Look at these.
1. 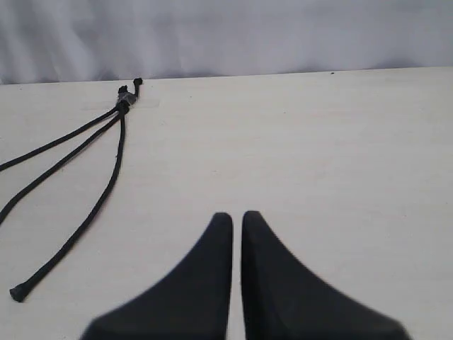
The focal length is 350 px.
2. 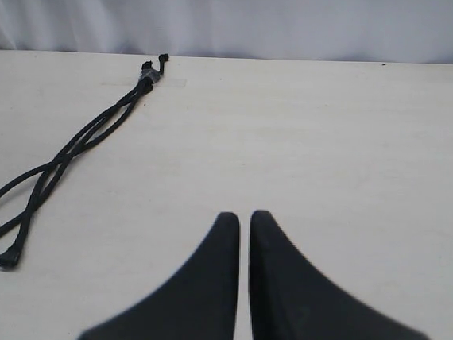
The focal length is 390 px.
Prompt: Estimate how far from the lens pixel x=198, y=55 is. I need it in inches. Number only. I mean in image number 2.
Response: 27.3

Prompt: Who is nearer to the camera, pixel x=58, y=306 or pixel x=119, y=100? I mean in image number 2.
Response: pixel x=58, y=306

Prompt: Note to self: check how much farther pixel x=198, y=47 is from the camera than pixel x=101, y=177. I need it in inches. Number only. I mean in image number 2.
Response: 9.9

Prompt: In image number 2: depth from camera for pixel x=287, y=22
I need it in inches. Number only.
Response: 24.8

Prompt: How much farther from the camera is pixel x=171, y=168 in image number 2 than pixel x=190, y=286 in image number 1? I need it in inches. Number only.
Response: 14.5

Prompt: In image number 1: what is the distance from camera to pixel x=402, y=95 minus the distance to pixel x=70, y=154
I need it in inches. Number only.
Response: 3.4

